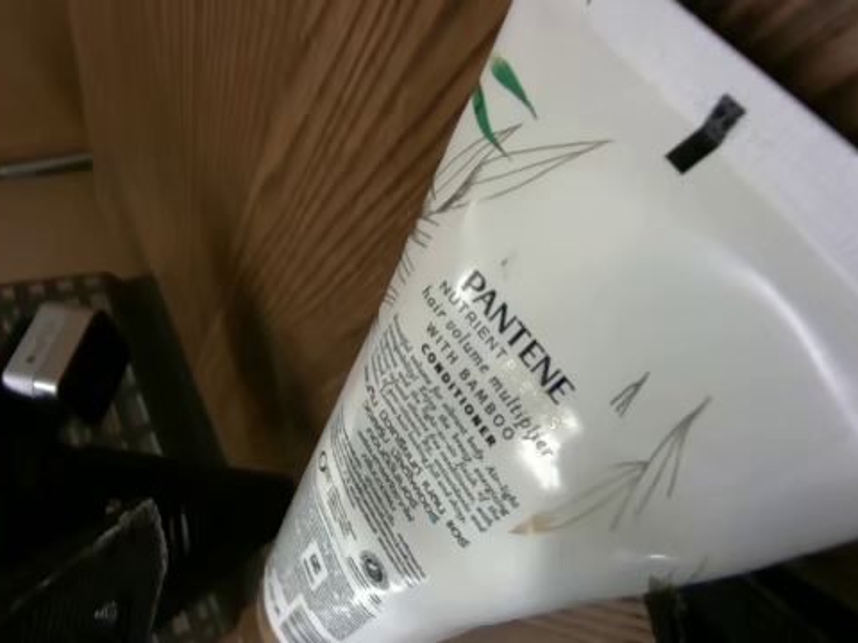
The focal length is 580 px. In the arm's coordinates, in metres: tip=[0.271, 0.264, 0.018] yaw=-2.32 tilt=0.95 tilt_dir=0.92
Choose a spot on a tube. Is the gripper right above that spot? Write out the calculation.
Tube: pixel (660, 404)
Spot straight below the gripper: (413, 525)
Error right in the picture: about 0.027 m
Error up in the picture: about 0.036 m
Picture right, in the arm's axes = (cos(yaw), sin(yaw)) = (cos(-2.32), sin(-2.32)) = (-0.681, -0.732)
Picture up, in the arm's axes = (-sin(yaw), cos(yaw)) = (0.732, -0.681)
Move = error right * picture right + error up * picture up = 0.027 * (-0.681, -0.732) + 0.036 * (0.732, -0.681) = (0.008, -0.044) m
Target = tip + move = (0.271, 0.264) + (0.008, -0.044) = (0.279, 0.220) m
Distance to move = sqrt(0.008^2 + (-0.044)^2) = 0.045 m
Lined up (within 0.02 m)? 0.045 >= 0.02, so no
